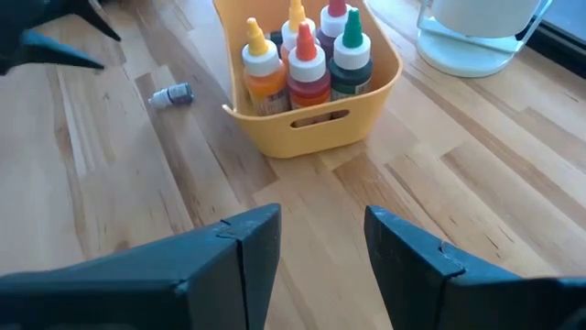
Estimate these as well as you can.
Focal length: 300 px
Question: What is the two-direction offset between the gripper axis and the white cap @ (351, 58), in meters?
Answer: right 0.028 meters and up 0.054 meters

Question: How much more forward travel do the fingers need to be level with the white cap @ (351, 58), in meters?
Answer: 0.137 meters

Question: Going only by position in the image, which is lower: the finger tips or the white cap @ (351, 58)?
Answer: the finger tips

